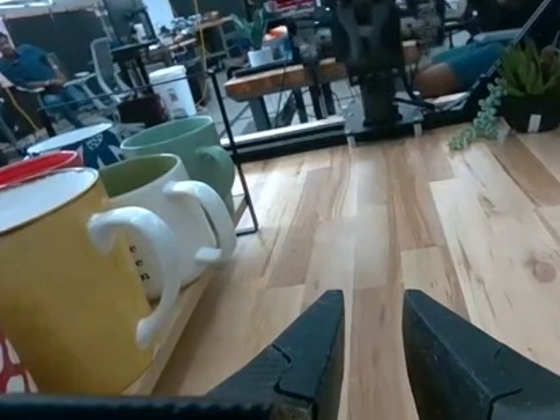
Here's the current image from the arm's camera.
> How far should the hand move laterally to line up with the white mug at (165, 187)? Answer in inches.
left 5
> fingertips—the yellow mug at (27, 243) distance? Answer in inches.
7
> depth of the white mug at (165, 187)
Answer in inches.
12
